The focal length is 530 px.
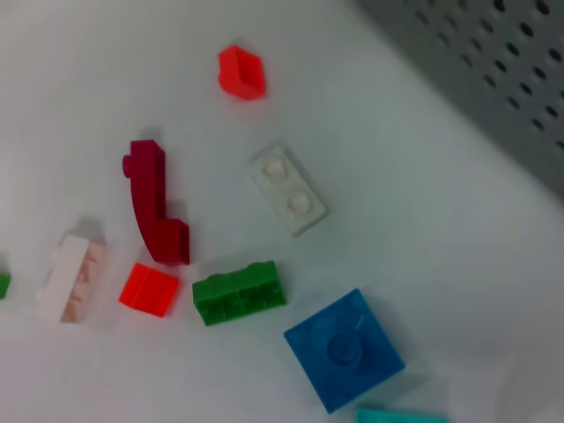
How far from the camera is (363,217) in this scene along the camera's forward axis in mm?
207

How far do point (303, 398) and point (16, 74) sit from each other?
0.579 feet

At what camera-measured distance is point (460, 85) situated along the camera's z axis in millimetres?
192

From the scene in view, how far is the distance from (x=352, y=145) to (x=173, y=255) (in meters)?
0.08

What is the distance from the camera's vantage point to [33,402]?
0.20 m

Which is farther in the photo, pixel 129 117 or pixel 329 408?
pixel 129 117

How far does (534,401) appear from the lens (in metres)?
0.19

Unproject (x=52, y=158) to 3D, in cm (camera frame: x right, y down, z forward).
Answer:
(-9.5, -2.3, 21.8)

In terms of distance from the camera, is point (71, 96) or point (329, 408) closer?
point (329, 408)

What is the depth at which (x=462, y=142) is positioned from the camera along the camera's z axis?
8.30 inches

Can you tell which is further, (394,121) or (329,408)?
(394,121)

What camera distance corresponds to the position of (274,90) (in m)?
0.22

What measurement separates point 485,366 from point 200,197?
0.12 meters

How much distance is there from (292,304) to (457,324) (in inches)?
2.40

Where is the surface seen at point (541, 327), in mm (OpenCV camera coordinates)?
(92, 41, 195)

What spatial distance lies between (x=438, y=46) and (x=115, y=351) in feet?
0.52

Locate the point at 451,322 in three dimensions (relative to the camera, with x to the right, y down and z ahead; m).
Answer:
(0.060, 0.039, 0.197)

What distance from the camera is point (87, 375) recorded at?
19.9 centimetres

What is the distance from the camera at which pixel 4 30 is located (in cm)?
23.1

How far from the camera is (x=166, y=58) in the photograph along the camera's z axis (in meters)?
0.23

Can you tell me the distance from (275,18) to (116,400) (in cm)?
16.4
